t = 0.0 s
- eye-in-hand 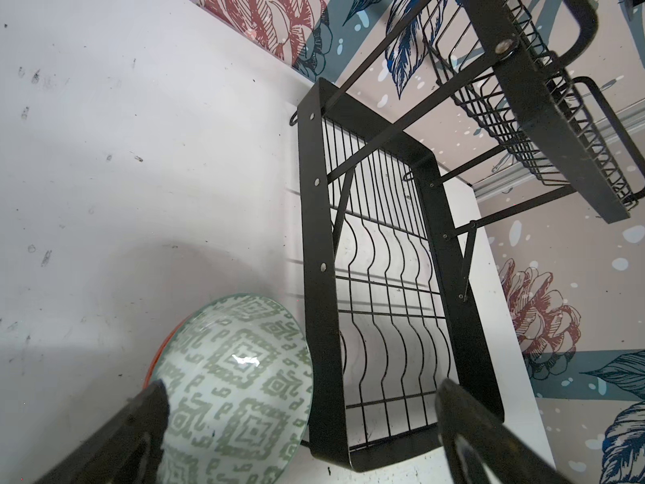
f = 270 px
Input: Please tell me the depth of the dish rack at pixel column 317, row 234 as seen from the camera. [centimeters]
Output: 29.1 cm
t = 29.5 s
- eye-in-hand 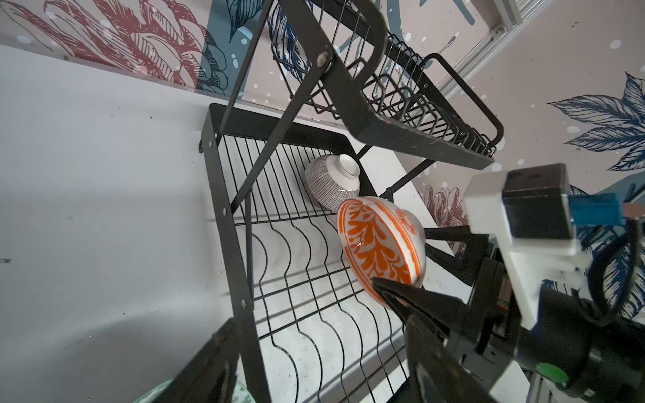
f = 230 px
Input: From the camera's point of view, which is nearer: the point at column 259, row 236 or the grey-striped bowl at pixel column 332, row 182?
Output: the point at column 259, row 236
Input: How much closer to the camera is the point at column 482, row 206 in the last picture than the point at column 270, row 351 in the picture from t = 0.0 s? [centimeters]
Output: 9.6 cm
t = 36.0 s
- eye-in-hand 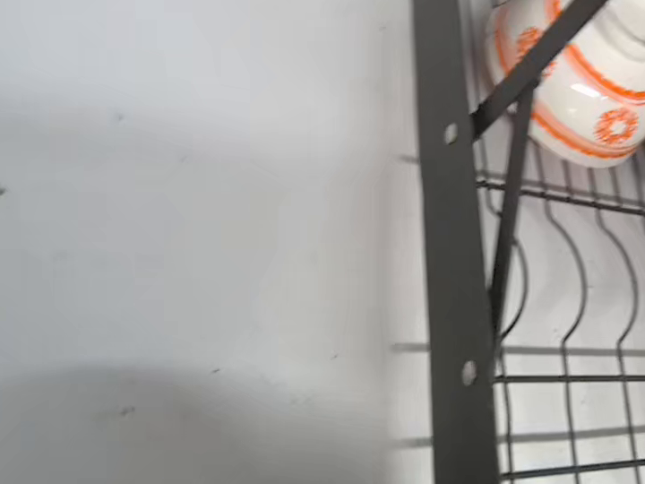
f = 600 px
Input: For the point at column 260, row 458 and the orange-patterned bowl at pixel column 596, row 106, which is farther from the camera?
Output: the orange-patterned bowl at pixel column 596, row 106
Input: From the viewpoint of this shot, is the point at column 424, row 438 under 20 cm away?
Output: no
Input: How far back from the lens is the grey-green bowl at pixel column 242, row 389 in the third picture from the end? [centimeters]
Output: 21.9 cm
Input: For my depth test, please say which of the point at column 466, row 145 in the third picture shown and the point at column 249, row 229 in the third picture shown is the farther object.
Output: the point at column 249, row 229 in the third picture shown
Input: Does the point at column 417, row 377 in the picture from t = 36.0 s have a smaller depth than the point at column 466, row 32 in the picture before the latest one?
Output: yes
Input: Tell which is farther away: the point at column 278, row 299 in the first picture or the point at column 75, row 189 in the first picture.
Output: the point at column 278, row 299 in the first picture
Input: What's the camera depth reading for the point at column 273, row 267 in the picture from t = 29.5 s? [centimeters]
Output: 31.1 cm
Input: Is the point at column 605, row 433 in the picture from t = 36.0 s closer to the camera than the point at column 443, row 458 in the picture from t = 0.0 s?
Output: yes
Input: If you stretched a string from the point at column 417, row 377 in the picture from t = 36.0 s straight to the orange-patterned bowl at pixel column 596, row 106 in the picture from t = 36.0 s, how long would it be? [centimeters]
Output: 15.4 cm
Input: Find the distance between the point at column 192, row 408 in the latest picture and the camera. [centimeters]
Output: 24.6 cm
